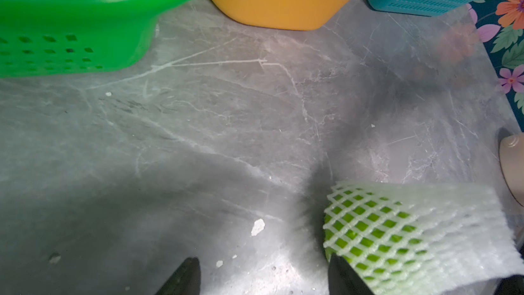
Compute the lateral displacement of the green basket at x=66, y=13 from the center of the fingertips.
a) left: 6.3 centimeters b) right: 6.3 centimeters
a
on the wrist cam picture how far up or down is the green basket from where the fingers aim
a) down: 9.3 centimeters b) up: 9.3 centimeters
b
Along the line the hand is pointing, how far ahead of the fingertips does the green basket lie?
1.5 centimeters
